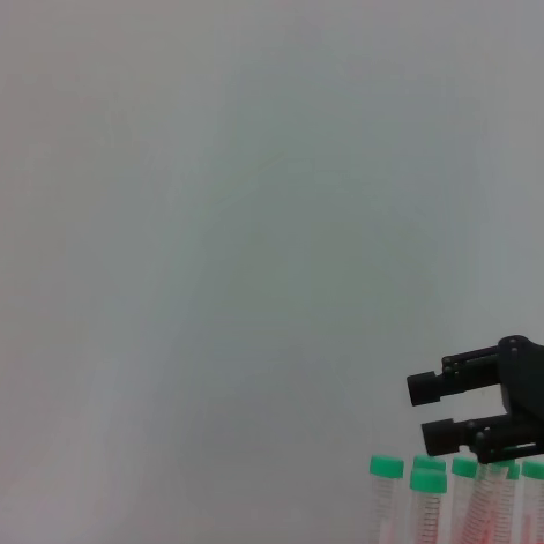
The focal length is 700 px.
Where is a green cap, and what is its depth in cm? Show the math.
Position in the image: (384, 467)
Edges: (370, 464), (403, 469)
Span in pixels = √((403 - 370)² + (469 - 464)²) = 33 px
Actual span ≈ 1.6 cm
Depth = focal length × actual span / span in pixels = 700 × 1.6 / 33 = 33.9 cm
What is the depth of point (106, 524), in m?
0.57
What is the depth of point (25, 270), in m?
0.54
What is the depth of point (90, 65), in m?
0.54
